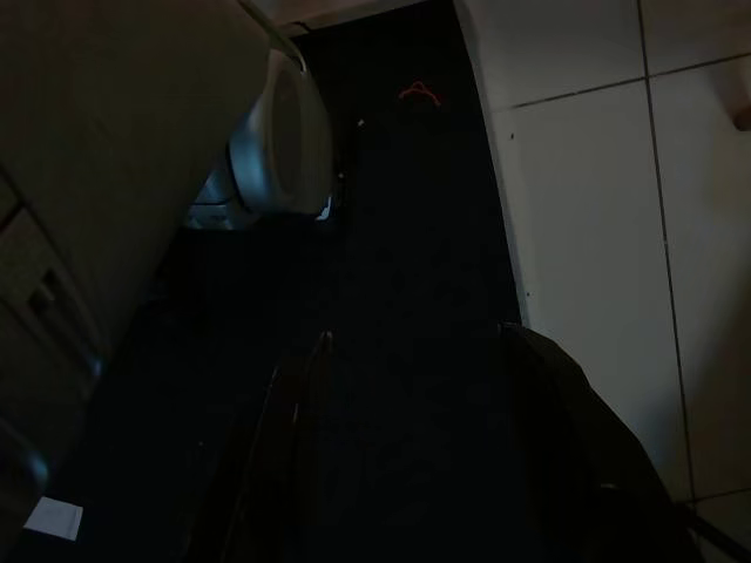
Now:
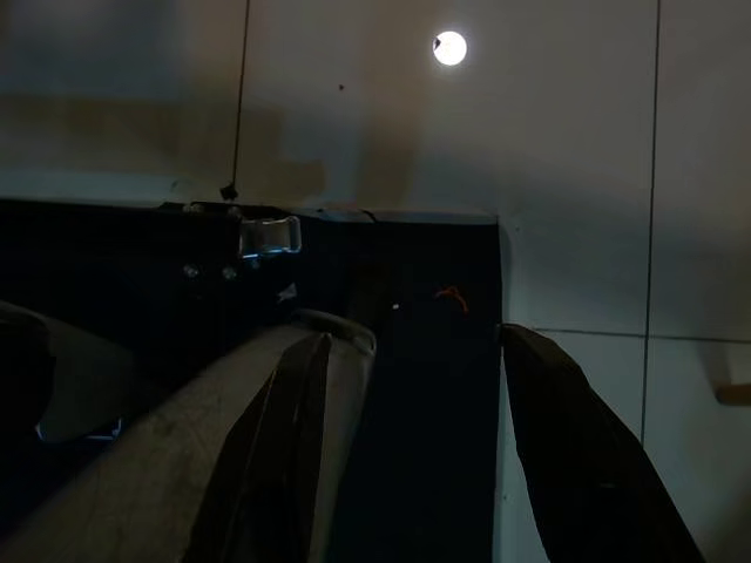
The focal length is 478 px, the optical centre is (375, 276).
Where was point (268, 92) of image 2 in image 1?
out of view
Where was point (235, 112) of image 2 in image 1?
out of view
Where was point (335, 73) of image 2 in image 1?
out of view
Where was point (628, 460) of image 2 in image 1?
on the gripper
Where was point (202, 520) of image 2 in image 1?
on the gripper
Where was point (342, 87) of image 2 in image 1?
out of view
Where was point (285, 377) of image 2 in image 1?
on the gripper
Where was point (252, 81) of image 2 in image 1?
out of view
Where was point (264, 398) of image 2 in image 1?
on the gripper
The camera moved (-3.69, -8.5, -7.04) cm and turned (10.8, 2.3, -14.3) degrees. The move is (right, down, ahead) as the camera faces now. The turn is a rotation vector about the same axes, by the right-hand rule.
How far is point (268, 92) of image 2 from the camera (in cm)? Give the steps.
In image 1: out of view, so can't triangulate
Estimated depth ≈ 70.4 cm
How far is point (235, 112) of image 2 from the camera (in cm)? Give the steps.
In image 1: out of view, so can't triangulate
Estimated depth ≈ 71.1 cm
